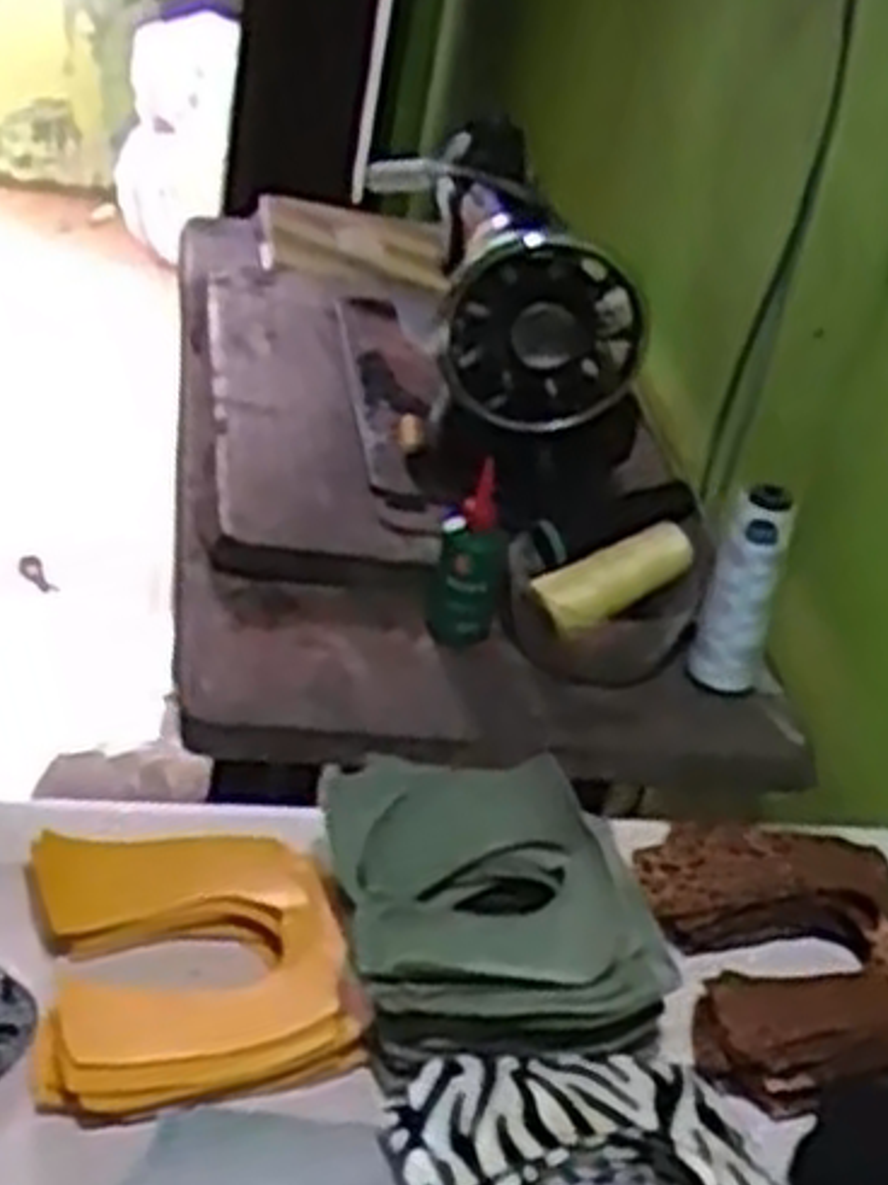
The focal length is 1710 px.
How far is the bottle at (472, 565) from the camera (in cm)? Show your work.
Edges: (494, 460), (449, 647)
Actual size ≈ 12.1 cm
Size in pixels = sqrt((494 - 449)^2 + (647 - 460)^2) = 192 px
Distance = focal length * actual size / size in pixels = 1710 * 12.1 / 192 = 107.8 cm
